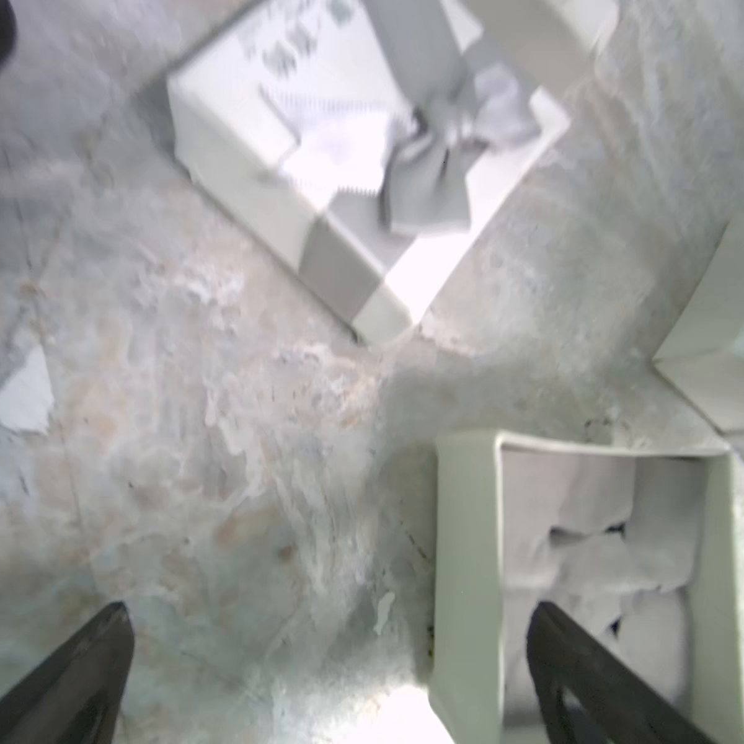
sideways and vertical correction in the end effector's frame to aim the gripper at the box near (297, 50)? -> 0.7 cm to the left, 10.8 cm up
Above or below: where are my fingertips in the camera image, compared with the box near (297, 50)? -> Below
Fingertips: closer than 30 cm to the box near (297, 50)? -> Yes
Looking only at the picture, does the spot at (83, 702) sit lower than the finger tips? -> Yes
